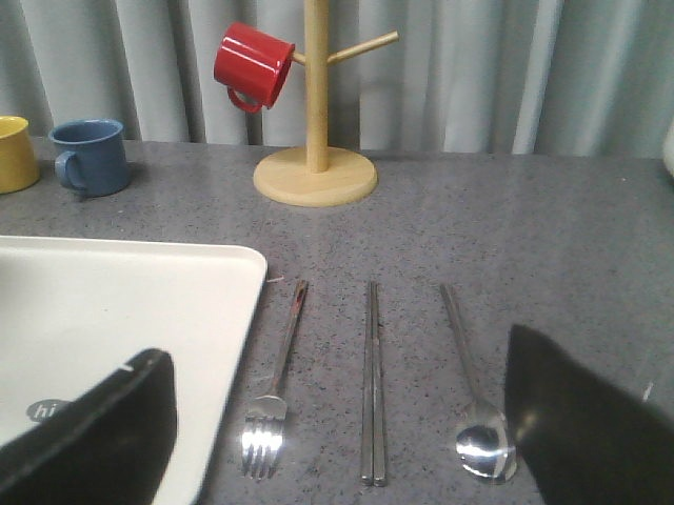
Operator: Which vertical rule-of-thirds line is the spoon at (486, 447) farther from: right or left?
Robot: left
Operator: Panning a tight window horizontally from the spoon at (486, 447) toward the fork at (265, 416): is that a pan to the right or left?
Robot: left
